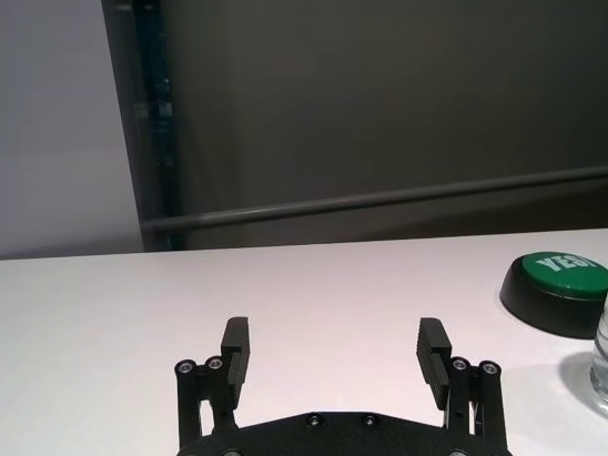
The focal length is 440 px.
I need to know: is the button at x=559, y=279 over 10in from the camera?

Yes.

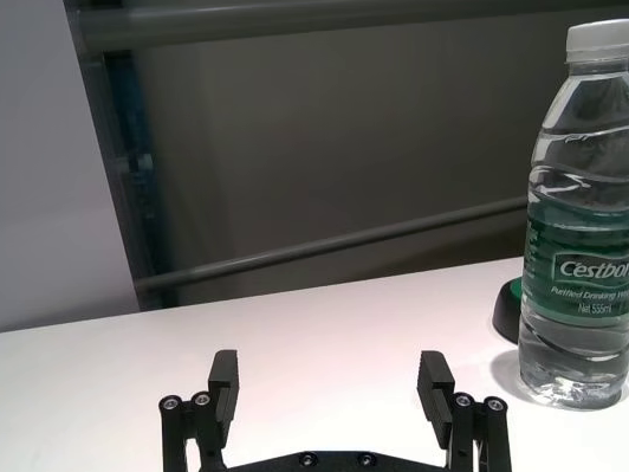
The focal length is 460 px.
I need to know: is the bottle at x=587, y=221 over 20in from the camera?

No.

